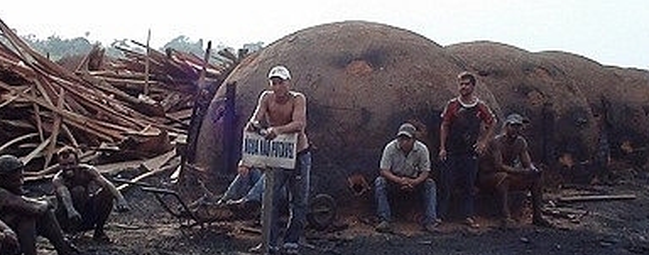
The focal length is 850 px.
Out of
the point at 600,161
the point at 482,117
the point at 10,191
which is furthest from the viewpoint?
the point at 600,161

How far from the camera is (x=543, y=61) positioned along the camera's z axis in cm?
1338

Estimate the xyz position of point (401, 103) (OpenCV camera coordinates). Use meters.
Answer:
(0.82, -0.25, 9.22)

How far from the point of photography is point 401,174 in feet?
28.3

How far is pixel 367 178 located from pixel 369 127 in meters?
0.54

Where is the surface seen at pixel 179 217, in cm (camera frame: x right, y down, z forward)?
(-140, 87, 816)

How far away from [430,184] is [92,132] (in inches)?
202

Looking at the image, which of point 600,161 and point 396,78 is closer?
point 396,78

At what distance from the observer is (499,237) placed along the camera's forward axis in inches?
343

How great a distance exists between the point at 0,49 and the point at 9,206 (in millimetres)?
6737

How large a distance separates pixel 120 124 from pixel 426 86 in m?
4.93

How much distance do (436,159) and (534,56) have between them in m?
4.96

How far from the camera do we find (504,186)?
9.20 m

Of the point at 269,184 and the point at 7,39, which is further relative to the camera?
the point at 7,39

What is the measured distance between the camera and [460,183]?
9168mm

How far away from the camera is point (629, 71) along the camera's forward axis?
18536 millimetres

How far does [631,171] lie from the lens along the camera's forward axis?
573 inches

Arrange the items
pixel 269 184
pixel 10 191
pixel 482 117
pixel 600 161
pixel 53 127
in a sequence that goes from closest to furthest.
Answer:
1. pixel 10 191
2. pixel 269 184
3. pixel 482 117
4. pixel 53 127
5. pixel 600 161

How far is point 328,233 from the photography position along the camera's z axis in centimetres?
840

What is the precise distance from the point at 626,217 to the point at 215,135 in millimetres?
5000

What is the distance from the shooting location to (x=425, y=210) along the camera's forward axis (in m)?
8.80

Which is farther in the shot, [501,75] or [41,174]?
[501,75]

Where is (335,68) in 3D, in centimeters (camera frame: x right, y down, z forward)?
(12, -65, 942)
